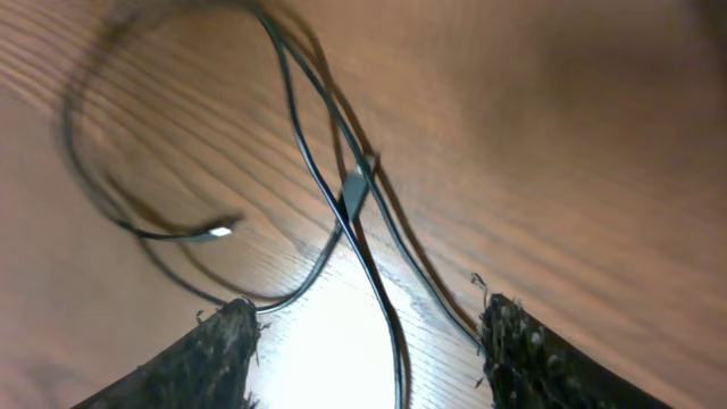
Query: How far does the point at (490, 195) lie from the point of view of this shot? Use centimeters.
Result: The depth is 20.3 centimeters.
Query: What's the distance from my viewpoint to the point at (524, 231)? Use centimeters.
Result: Roughly 20.0 centimeters.
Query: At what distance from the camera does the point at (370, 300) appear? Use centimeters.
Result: The point at (370, 300) sits about 22.7 centimeters away.
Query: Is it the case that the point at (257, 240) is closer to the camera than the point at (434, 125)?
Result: no
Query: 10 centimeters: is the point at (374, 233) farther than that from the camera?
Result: yes
